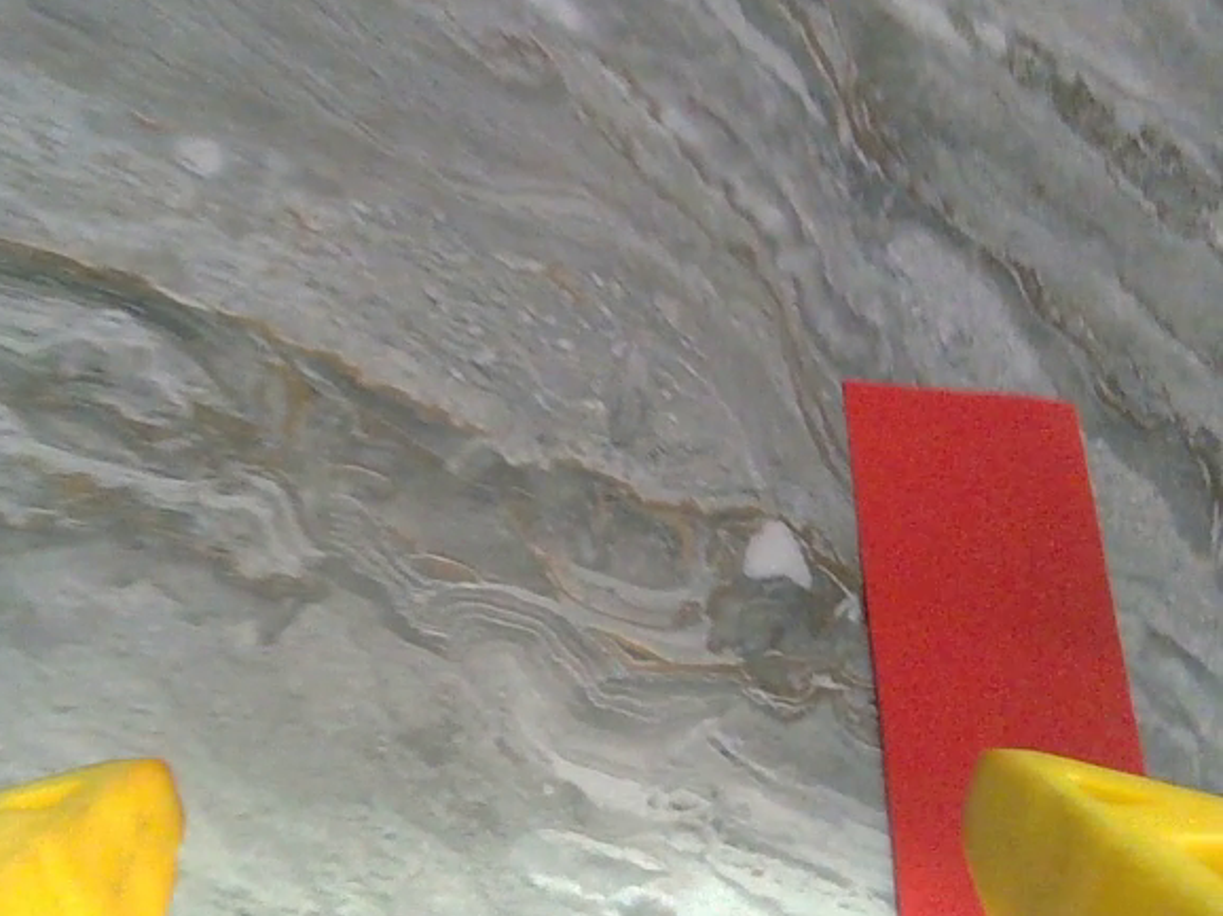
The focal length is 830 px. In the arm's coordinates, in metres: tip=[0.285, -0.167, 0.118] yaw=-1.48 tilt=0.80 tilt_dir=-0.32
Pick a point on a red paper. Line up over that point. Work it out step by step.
Red paper: pixel (991, 614)
Going straight down, the gripper lands at: (394, 760)
Gap right in the image ≈ 0.180 m
Gap up in the image ≈ 0.039 m
Image right, in the arm's axes = (cos(yaw), sin(yaw)) = (cos(-1.48), sin(-1.48)) = (0.091, -0.996)
Image up, in the arm's axes = (-sin(yaw), cos(yaw)) = (0.996, 0.091)
Move = gap right × image right + gap up × image up = 0.180 × (0.091, -0.996) + 0.039 × (0.996, 0.091) = (0.055, -0.176) m
Target = tip + move = (0.285, -0.167) + (0.055, -0.176) = (0.340, -0.343) m
Length of the move = √(0.055² + (-0.176)²) = 0.184 m
Lined up before the move (within 0.02 m)? 0.184 ≥ 0.02, so no
